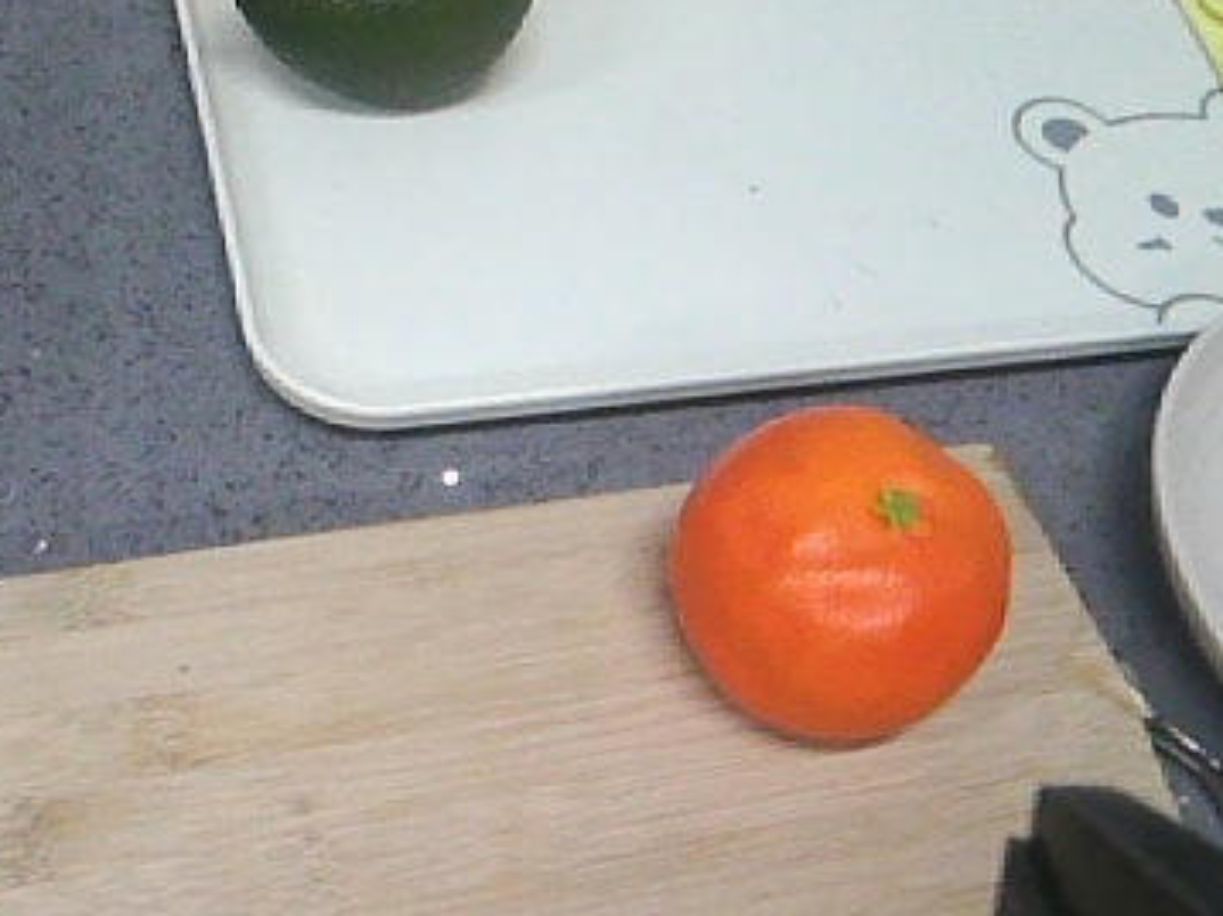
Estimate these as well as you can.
(1) For this image, determine the depth of the orange @ (845,555). Tell me briefly.
Solution: Approximately 34.0 centimeters.
(2) Edge to edge, how wide is the orange @ (845,555)? Tell me briefly.
Solution: Close to 6.9 centimeters.
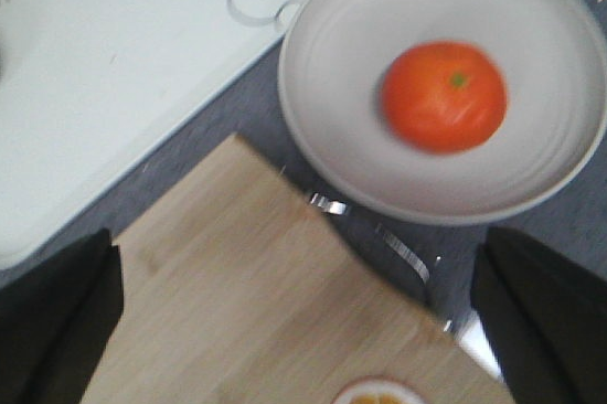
(3) For this image, determine the depth of the orange @ (443,91). Tell me briefly.
Solution: Approximately 29.7 centimeters.
